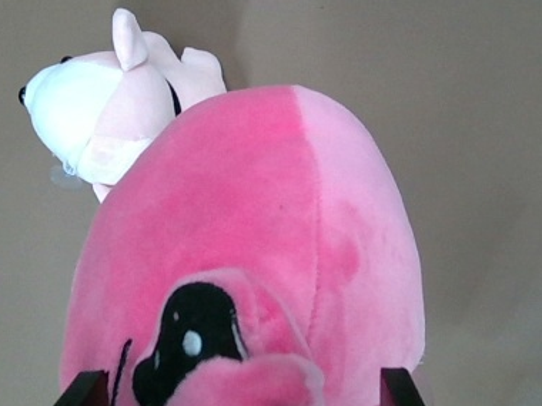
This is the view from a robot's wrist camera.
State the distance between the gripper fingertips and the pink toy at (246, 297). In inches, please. 1.7 in
